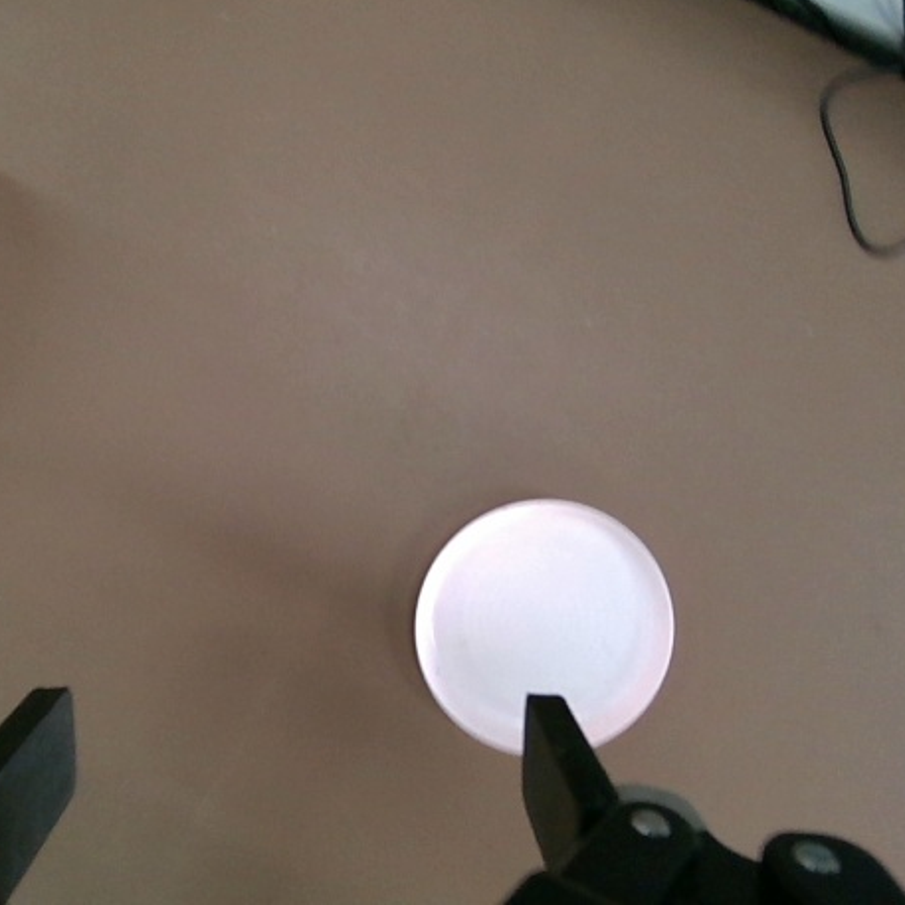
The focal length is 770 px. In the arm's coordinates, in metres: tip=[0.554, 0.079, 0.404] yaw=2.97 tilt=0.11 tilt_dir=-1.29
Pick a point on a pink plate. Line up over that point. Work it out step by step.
Pink plate: pixel (541, 624)
Going straight down, the gripper lands at: (365, 505)
Error right in the picture ≈ 0.128 m
Error up in the picture ≈ -0.088 m
Picture right, in the arm's axes = (cos(yaw), sin(yaw)) = (cos(2.97), sin(2.97)) = (-0.985, 0.171)
Picture up, in the arm's axes = (-sin(yaw), cos(yaw)) = (-0.171, -0.985)
Move = error right × picture right + error up × picture up = 0.128 × (-0.985, 0.171) + (-0.088) × (-0.171, -0.985) = (-0.111, 0.109) m
Goal = tip + move = (0.554, 0.079) + (-0.111, 0.109) = (0.443, 0.188) m
Length of the move = √((-0.111)² + 0.109²) = 0.156 m
Already lined up (within 0.02 m)? 0.156 ≥ 0.02, so no
